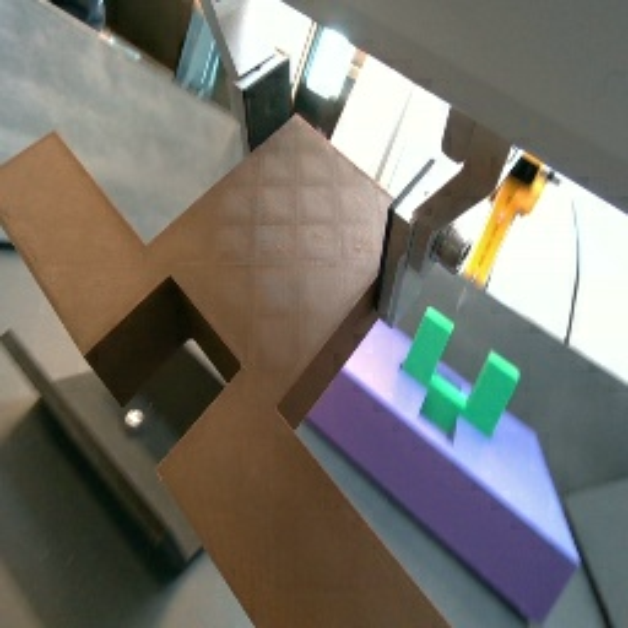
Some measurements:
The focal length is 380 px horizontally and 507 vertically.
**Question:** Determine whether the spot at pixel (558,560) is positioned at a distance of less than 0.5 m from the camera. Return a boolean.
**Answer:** True

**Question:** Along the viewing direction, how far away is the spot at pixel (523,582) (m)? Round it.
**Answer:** Approx. 0.28 m.

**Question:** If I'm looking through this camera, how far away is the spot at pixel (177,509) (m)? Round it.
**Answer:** Approx. 0.20 m.

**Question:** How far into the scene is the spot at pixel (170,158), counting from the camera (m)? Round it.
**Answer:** Approx. 0.52 m.

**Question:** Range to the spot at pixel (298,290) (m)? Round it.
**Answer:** Approx. 0.12 m.

